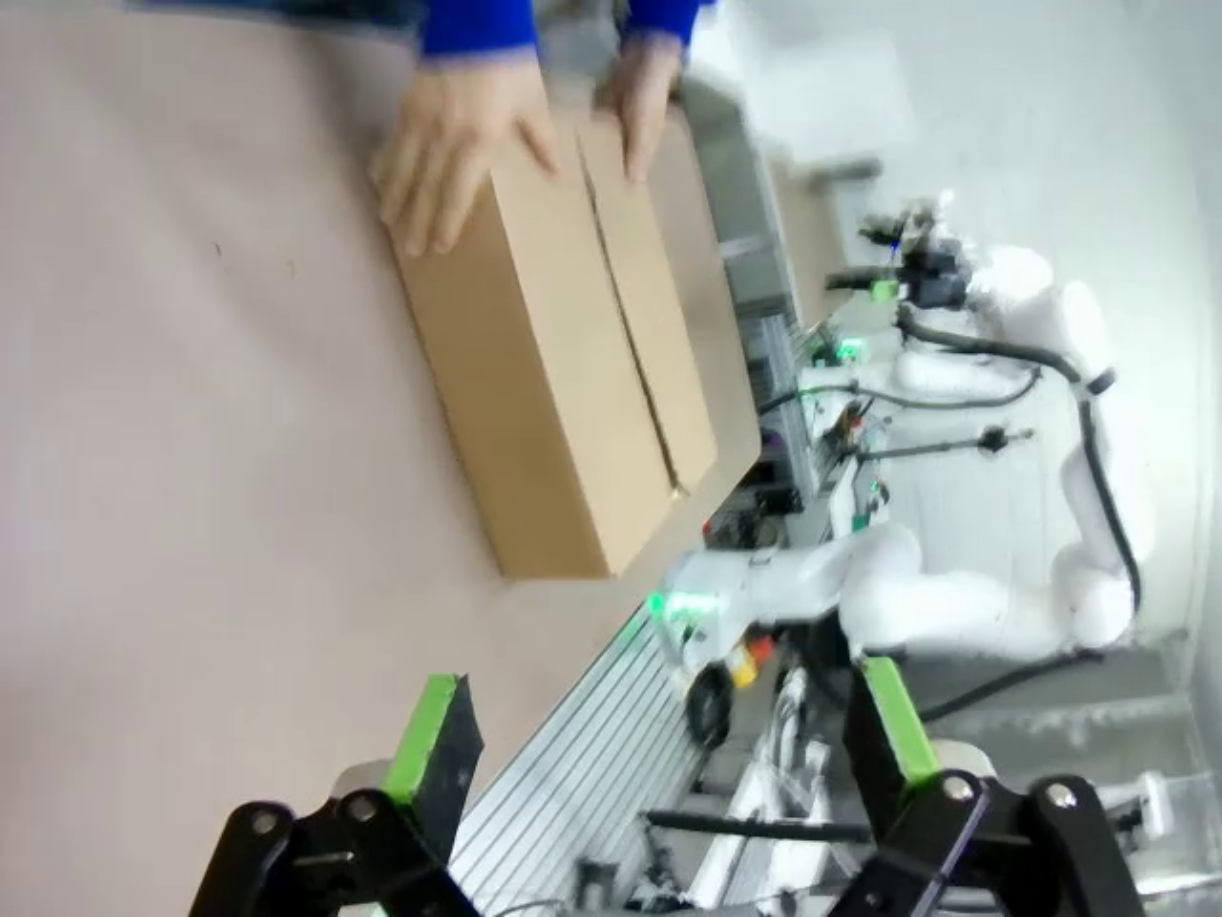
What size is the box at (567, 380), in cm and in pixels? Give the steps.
Real size ≈ 30.5 cm
Edges: (502, 157), (622, 569)
Size in pixels = √((622 − 502)² + (569 − 157)²) = 429 px
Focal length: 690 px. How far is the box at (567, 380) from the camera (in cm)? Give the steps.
Distance = focal length × real size ÷ size in pixels = 690 × 30.5 ÷ 429 = 49.1 cm
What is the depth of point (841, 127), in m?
2.022
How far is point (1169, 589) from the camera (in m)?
2.872
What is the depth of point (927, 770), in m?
0.096
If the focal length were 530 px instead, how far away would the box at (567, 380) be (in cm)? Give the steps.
Distance = focal length × real size ÷ size in pixels = 530 × 30.5 ÷ 429 = 37.7 cm
